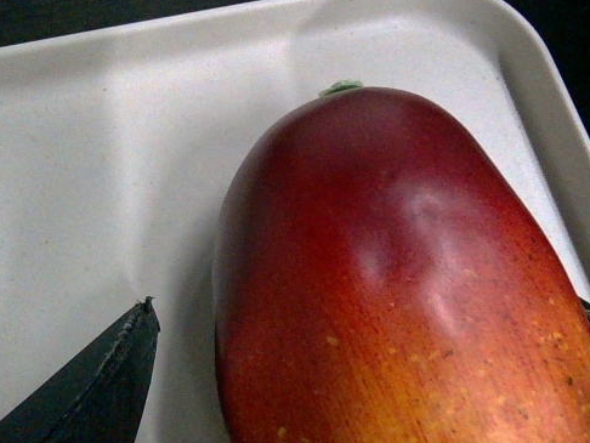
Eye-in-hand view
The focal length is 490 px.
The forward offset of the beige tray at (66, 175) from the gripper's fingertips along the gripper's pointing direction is 3.7 centimeters.
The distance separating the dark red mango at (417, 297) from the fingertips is 3.5 centimeters.
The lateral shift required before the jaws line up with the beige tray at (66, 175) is 7.1 centimeters to the left.
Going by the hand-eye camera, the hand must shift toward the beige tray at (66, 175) up.
